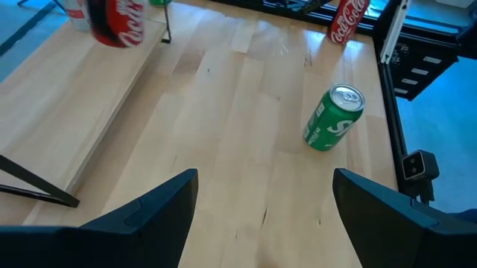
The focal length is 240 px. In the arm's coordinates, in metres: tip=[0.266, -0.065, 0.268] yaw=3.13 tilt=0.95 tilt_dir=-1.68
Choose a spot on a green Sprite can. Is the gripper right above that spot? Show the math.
Green Sprite can: at (338, 111)
Where the gripper would land: (220, 259)
Error right in the picture ≈ 0.156 m
Error up in the picture ≈ 0.186 m
Picture right, in the arm's axes = (cos(yaw), sin(yaw)) = (cos(3.13), sin(3.13)) = (-1.000, 0.012)
Picture up, in the arm's axes = (-sin(yaw), cos(yaw)) = (-0.012, -1.000)
Move = error right * picture right + error up * picture up = 0.156 * (-1.000, 0.012) + 0.186 * (-0.012, -1.000) = (-0.158, -0.184) m
Target = tip + move = (0.266, -0.065) + (-0.158, -0.184) = (0.108, -0.249) m
Length of the move = sqrt((-0.158)^2 + (-0.184)^2) = 0.243 m
Lined up (within 0.02 m)? 0.243 >= 0.02, so no
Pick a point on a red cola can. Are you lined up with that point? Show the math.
Red cola can: at (116, 15)
Where the gripper would land: (220, 259)
Error right in the picture ≈ -0.151 m
Error up in the picture ≈ 0.235 m
Picture right, in the arm's axes = (cos(yaw), sin(yaw)) = (cos(3.13), sin(3.13)) = (-1.000, 0.012)
Picture up, in the arm's axes = (-sin(yaw), cos(yaw)) = (-0.012, -1.000)
Move = error right * picture right + error up * picture up = -0.151 * (-1.000, 0.012) + 0.235 * (-0.012, -1.000) = (0.148, -0.237) m
Target = tip + move = (0.266, -0.065) + (0.148, -0.237) = (0.414, -0.302) m
Length of the move = sqrt(0.148^2 + (-0.237)^2) = 0.279 m
Lined up (within 0.02 m)? 0.279 >= 0.02, so no
